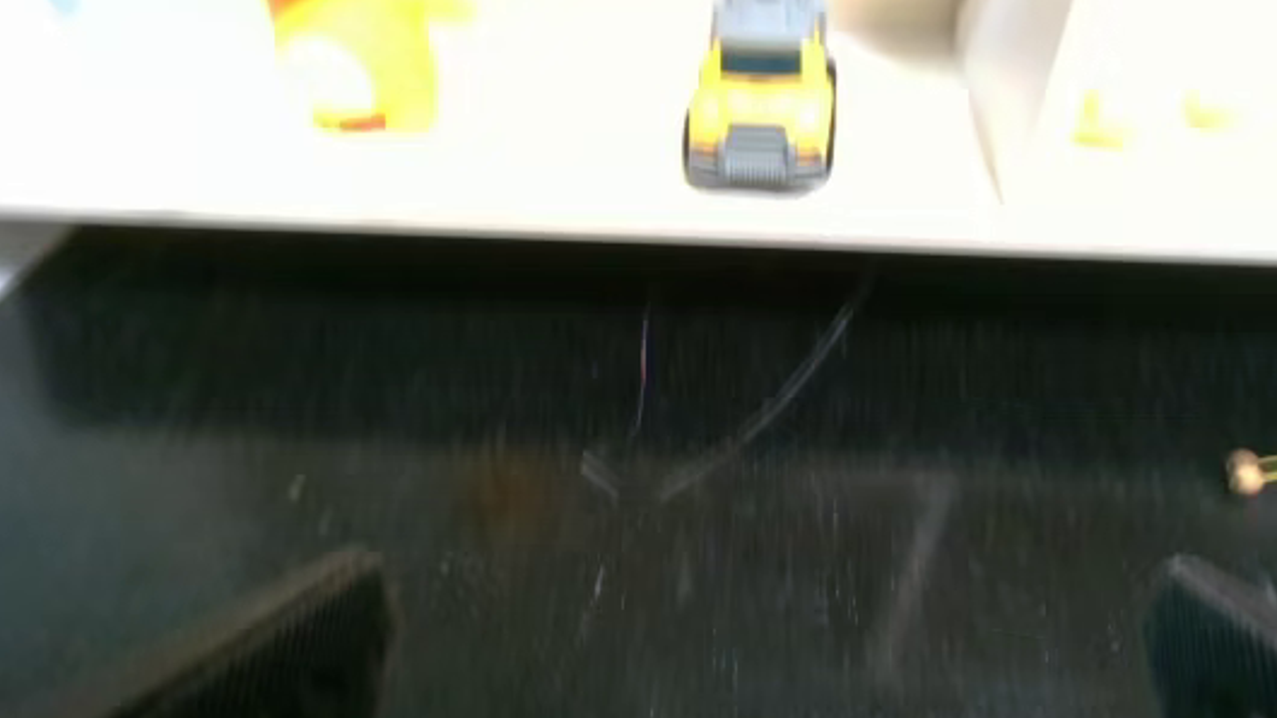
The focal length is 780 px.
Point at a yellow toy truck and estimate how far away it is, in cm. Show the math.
Position in the image: (762, 112)
Edge pixels: (702, 73), (834, 73)
Size in pixels = 834 − 702 = 132 px
True size ≈ 5.4 cm
Distance from the camera = focal length × true size ÷ size in pixels = 780 × 5.4 ÷ 132 = 31.9 cm
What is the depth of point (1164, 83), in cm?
35.4
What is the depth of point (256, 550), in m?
0.320
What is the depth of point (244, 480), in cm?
34.5
